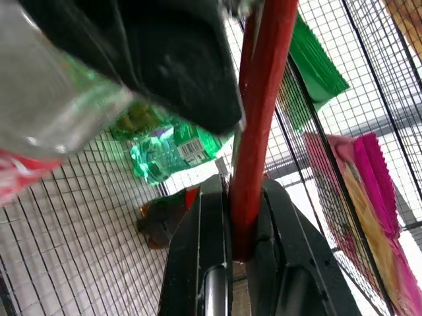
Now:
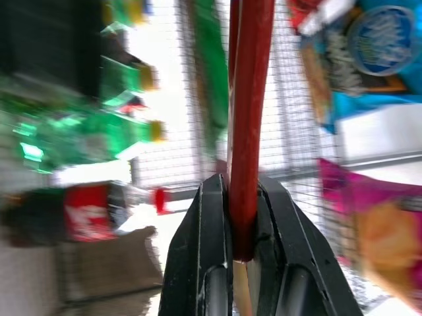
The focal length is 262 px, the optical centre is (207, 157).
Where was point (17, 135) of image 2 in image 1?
[129, 157]
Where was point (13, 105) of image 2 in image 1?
[121, 133]
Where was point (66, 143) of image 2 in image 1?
[167, 154]
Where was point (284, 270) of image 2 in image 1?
on the gripper
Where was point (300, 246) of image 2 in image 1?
on the gripper
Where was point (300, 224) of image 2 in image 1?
on the gripper
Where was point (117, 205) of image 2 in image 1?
hidden
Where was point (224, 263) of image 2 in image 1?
on the gripper
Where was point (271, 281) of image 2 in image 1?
on the gripper
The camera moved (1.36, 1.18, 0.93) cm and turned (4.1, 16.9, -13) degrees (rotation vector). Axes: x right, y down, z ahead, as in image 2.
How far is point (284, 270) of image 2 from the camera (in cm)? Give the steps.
In image 1: it moves with the camera, so can't triangulate
Depth ~ 6.0 cm
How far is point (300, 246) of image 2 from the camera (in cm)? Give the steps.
In image 1: it moves with the camera, so can't triangulate
Depth ~ 6.2 cm
